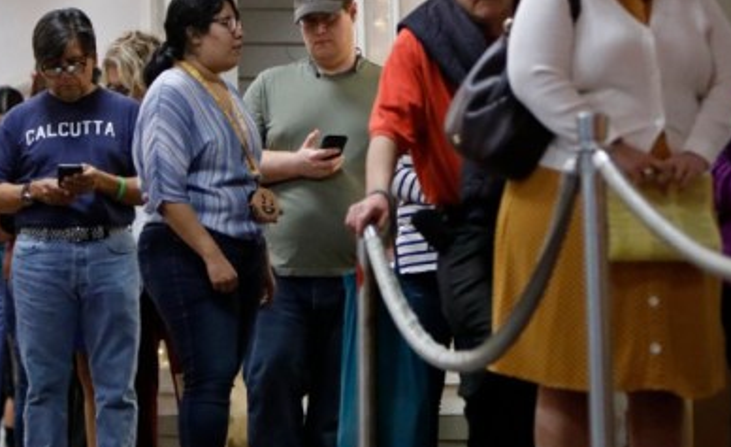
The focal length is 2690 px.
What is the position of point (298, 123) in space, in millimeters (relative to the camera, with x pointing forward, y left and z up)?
(8218, 204, 305)

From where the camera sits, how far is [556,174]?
569cm

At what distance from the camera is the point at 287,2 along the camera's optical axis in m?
13.6

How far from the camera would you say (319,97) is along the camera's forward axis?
825cm

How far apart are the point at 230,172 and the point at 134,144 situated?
37 cm

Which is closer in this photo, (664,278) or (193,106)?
(664,278)

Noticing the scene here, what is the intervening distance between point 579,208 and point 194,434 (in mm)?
2189

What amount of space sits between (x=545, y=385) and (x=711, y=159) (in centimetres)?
59

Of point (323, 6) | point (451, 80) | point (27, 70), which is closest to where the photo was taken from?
point (451, 80)

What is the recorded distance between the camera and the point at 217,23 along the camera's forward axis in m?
7.76

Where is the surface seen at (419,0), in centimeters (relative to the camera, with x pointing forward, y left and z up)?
(1005, -20, 83)

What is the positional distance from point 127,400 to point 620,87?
120 inches

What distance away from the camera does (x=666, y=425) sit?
5747 millimetres

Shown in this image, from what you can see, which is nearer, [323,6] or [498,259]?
[498,259]

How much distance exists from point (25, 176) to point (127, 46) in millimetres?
986

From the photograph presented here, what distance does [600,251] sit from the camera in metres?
5.20

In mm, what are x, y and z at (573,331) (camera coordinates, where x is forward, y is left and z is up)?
(5617, -435, -224)

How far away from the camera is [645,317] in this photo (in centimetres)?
558

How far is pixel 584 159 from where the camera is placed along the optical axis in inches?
206

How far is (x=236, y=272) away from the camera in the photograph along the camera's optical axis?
7.59m

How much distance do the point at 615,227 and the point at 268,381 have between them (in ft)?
8.77

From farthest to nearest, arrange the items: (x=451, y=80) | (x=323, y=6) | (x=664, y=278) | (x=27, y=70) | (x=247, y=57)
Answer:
(x=27, y=70)
(x=247, y=57)
(x=323, y=6)
(x=451, y=80)
(x=664, y=278)

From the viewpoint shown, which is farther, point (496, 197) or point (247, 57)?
point (247, 57)
